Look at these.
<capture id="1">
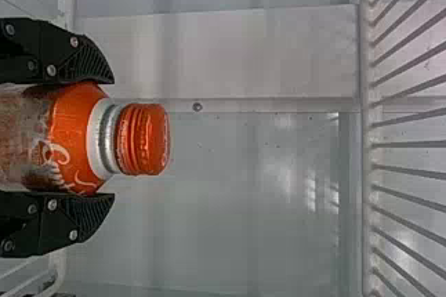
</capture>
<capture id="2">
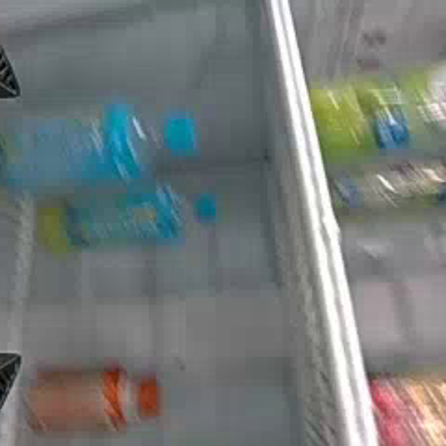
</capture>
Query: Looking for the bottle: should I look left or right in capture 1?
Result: left
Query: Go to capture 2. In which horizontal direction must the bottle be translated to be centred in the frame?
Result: right
